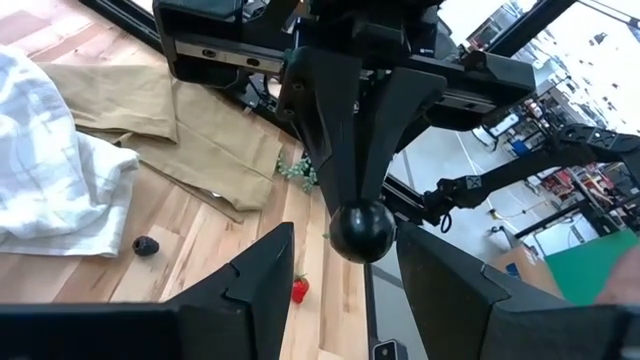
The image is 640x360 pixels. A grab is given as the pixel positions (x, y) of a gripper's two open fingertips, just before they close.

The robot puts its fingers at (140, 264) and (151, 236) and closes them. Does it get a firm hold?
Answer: Yes

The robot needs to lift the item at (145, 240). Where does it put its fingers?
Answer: [[135, 269], [152, 231]]

